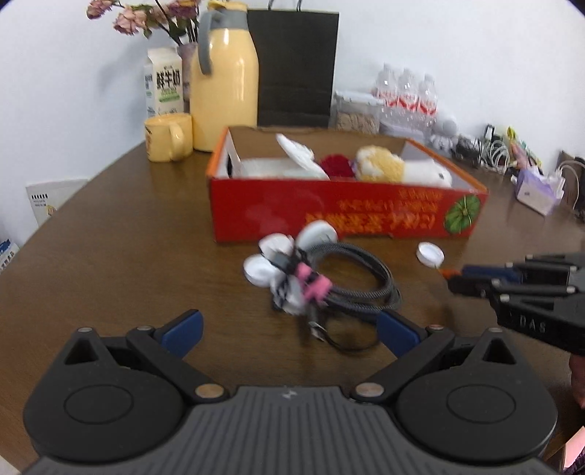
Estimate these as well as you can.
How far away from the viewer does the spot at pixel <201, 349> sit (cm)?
17.1
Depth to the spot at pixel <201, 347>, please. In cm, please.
17.2
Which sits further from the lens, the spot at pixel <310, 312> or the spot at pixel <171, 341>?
spot at pixel <310, 312>
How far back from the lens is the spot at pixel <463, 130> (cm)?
69.7
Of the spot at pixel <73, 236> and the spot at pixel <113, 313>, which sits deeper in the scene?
spot at pixel <73, 236>
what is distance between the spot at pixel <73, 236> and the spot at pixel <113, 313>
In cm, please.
15.9
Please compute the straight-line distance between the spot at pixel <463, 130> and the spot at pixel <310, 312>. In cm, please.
85.9
